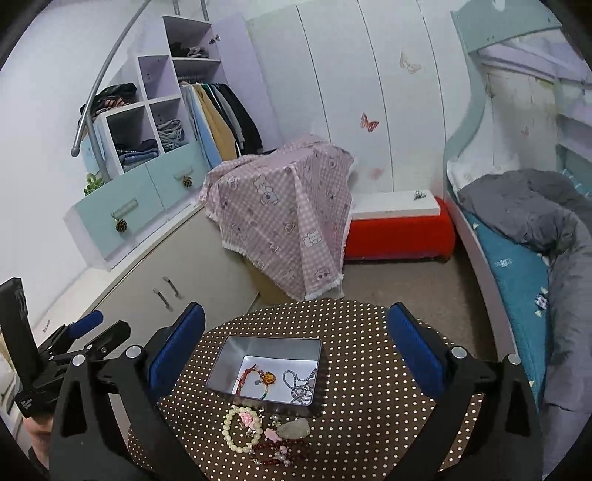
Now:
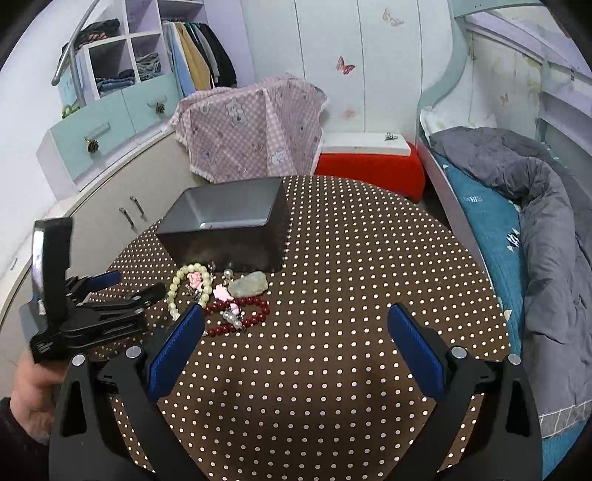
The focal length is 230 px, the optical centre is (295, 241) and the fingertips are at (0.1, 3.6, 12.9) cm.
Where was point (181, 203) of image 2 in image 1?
[224, 349]
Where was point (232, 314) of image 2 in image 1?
[282, 454]
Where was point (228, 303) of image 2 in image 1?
[277, 445]
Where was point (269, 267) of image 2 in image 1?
[311, 415]
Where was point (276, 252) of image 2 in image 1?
[317, 402]
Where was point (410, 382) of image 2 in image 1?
out of view
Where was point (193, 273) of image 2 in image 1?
[244, 414]
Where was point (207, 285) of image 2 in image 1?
[258, 427]
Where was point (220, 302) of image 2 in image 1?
[271, 442]
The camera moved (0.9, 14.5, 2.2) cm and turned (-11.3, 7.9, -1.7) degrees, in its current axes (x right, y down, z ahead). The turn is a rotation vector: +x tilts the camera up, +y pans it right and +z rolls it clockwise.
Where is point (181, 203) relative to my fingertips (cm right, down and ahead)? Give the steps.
Same point in image 1: (224, 349)
Lens distortion: too large to triangulate
Depth by eye: about 27.8 cm
Right of the camera: about -15.3 cm
Down from the camera: about -5.1 cm
From the fingertips = (right, down, depth) - fingertips = (-15.3, -5.1, 27.8) - (0.1, 3.6, 12.9) = (-15.4, -8.7, 14.9) cm
Would closing now pinch that exact spot? no
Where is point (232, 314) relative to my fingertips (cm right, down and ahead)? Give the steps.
Same point in image 1: (282, 454)
Lens distortion: too large to triangulate
Depth by eye: about 20.1 cm
Right of the camera: about -5.8 cm
Down from the camera: about 6.8 cm
From the fingertips = (right, down, depth) - fingertips = (-5.8, 6.8, 20.1) - (0.1, 3.6, 12.9) = (-5.9, 3.2, 7.2) cm
Would closing now pinch that exact spot? no
